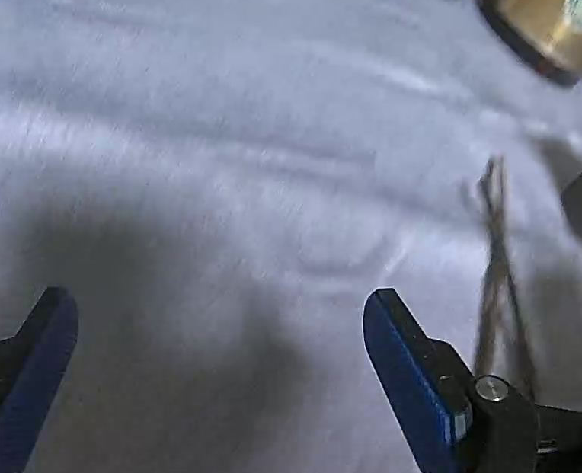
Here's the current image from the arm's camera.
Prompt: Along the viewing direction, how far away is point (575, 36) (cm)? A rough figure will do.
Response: 40 centimetres.

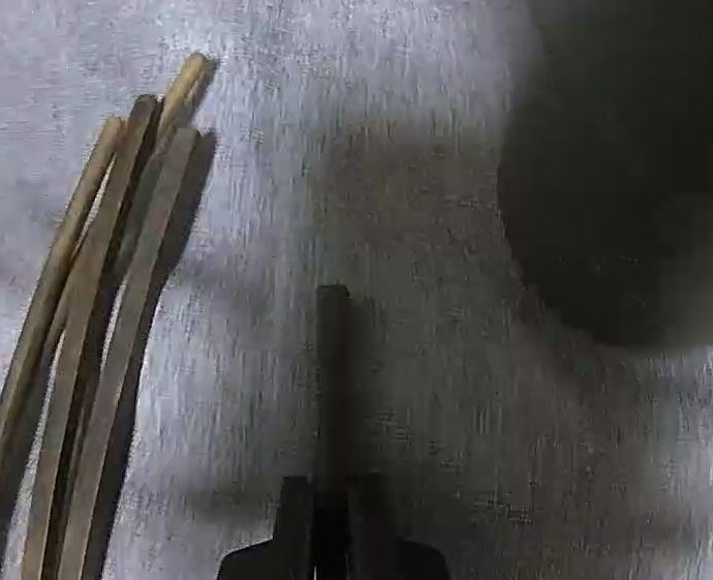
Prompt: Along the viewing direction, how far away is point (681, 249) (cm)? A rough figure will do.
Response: 8 centimetres.

